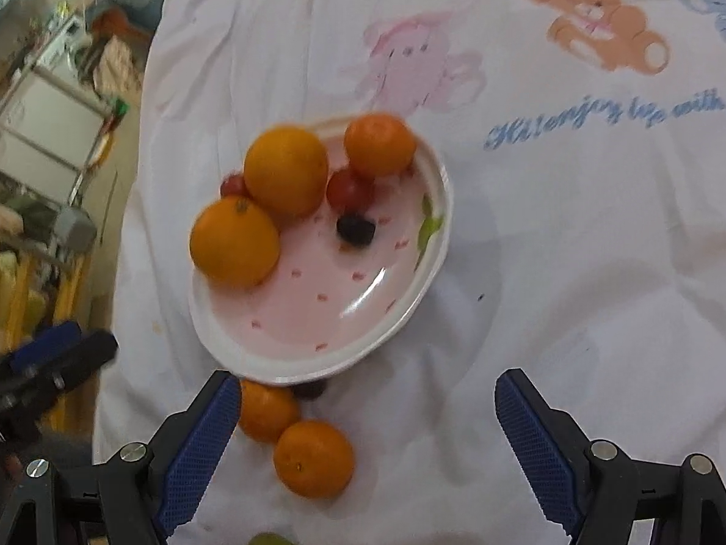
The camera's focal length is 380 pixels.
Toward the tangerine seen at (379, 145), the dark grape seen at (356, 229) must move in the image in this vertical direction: up.
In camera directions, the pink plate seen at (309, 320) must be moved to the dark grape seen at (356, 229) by 3.0 cm right, 5.7 cm up and 0.5 cm back.
